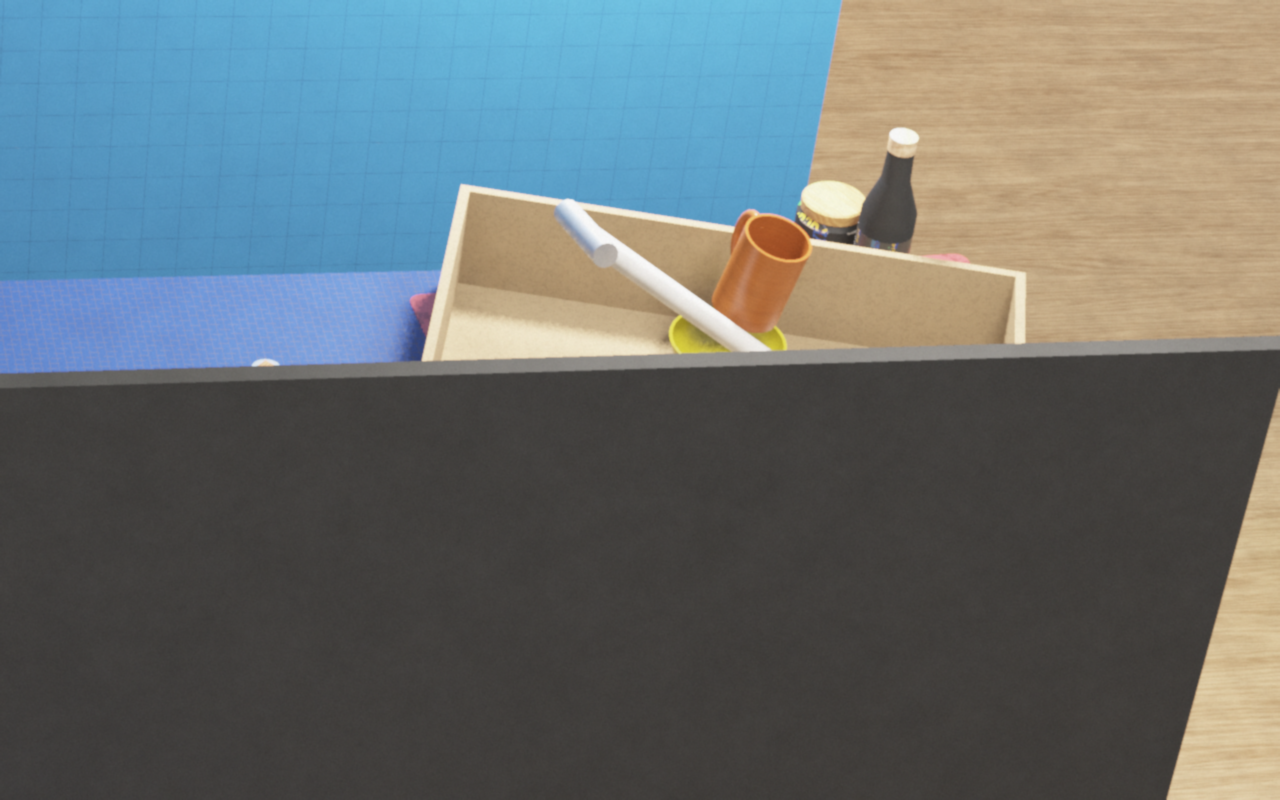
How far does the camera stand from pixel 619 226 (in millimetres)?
4275

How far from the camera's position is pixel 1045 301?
6131 mm

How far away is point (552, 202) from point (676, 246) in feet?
0.455

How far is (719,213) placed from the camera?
4.831 m

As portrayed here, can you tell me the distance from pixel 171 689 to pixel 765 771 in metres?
0.564

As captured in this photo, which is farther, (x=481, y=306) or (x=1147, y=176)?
(x=1147, y=176)

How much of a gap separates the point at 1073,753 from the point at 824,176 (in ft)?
8.758

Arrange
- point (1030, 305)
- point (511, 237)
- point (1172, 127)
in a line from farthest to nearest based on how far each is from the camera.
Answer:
1. point (1172, 127)
2. point (1030, 305)
3. point (511, 237)

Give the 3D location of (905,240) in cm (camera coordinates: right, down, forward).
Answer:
(28.1, -16.9, 430.5)

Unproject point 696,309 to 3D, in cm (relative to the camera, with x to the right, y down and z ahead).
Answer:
(5.7, -9.2, 413.0)

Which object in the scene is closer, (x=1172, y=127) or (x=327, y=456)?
(x=327, y=456)

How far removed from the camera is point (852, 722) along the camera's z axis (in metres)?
3.665

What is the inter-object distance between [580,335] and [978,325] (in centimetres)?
42.2

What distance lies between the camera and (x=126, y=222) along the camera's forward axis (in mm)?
4644

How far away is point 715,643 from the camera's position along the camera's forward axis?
356.9 centimetres

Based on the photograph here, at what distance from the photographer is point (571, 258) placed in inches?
169.41

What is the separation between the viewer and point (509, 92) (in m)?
4.658
